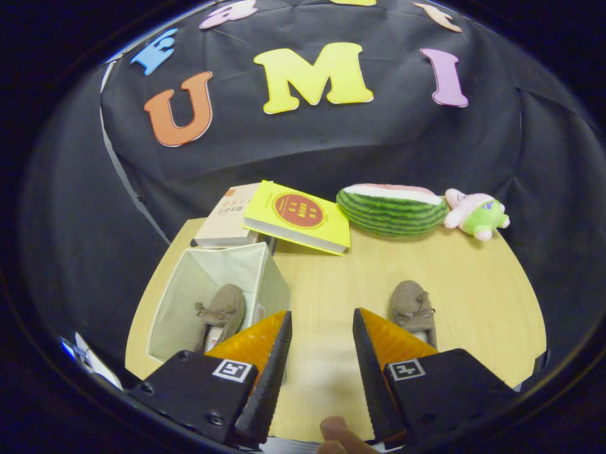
The distance between the lens and point (x=357, y=372) is 25.2 cm.
distance from point (x=459, y=223) to point (x=257, y=347) is roughly 56.7 cm
The real-world distance between point (x=372, y=115) and point (x=357, y=372) is approximately 76.4 cm.
Looking at point (x=372, y=115) and point (x=173, y=246), the camera sits closer to point (x=372, y=115).
From where the picture was taken, point (x=459, y=223) is about 43.0 cm away.
Point (x=403, y=95) appears at a camera distance of 45.2 cm.
